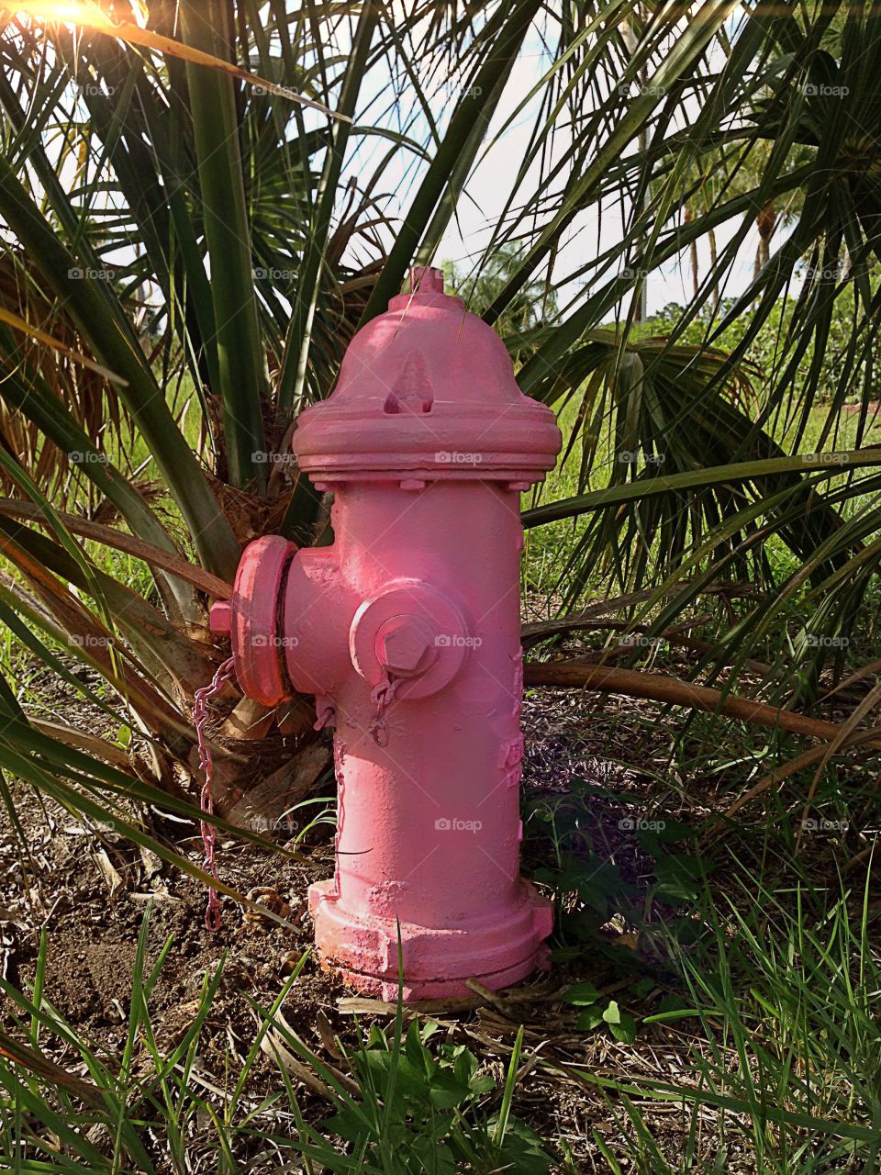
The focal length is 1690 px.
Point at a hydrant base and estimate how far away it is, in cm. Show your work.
Pixel: (429, 948)
Edge pixels: (318, 946), (546, 951)
Span in pixels = sqrt((546 - 318)^2 + (951 - 946)^2) = 228 px
Physical span ≈ 24.0 cm
Distance from the camera = focal length * physical span / span in pixels = 1690 * 24.0 / 228 = 177.9 cm
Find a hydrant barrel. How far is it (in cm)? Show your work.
Pixel: (416, 645)
Edge pixels: (416, 275), (422, 998)
Span in pixels = sqrt((422 - 416)^2 + (998 - 275)^2) = 723 px
Physical span ≈ 75.0 cm
Distance from the camera = focal length * physical span / span in pixels = 1690 * 75.0 / 723 = 175.3 cm
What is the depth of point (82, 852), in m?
2.10
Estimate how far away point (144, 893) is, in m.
1.98
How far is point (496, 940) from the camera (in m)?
1.78
